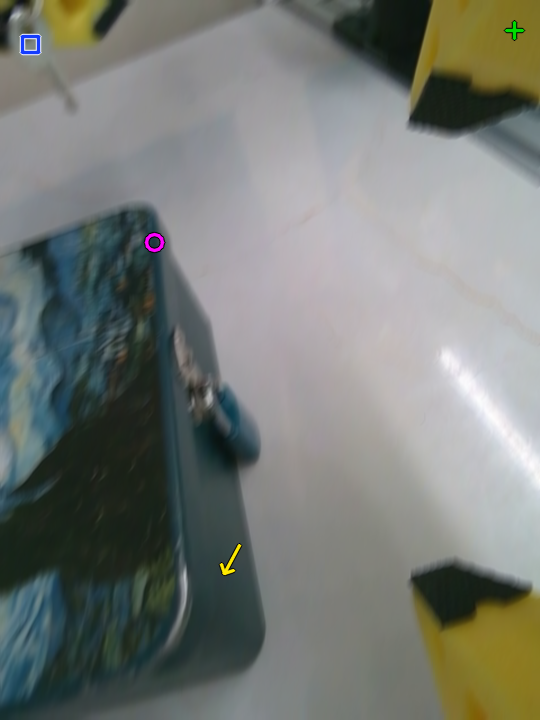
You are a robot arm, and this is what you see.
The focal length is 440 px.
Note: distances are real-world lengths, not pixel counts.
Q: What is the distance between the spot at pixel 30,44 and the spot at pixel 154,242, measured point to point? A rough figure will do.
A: 7 cm
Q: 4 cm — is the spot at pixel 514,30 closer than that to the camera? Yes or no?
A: No
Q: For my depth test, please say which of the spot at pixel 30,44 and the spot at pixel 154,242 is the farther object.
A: The spot at pixel 154,242
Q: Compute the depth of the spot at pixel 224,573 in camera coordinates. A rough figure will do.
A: 13 cm
